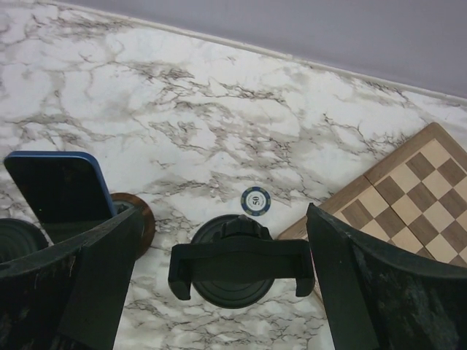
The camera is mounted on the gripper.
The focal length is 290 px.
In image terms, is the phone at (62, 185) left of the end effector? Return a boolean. True
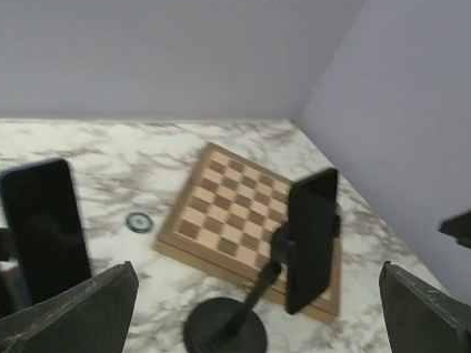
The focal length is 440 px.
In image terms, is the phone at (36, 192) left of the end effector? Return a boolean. True
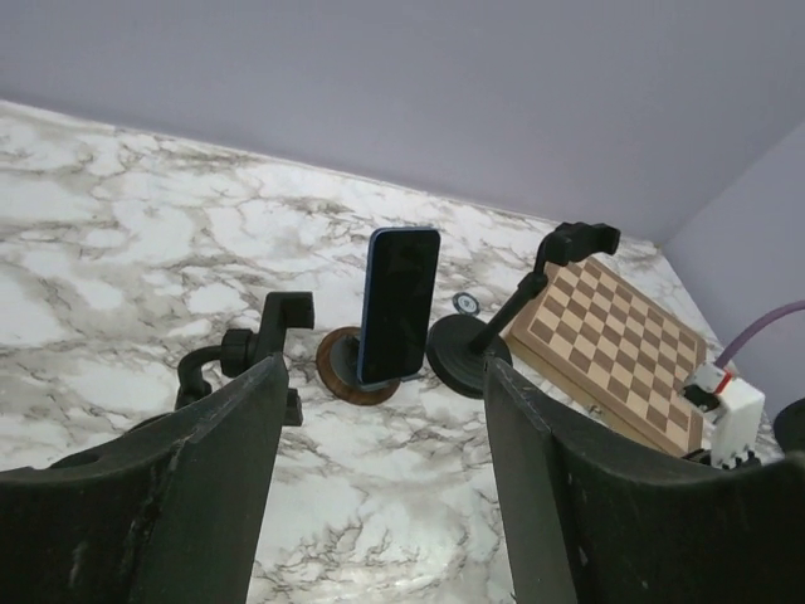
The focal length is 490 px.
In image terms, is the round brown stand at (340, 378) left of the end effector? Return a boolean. True
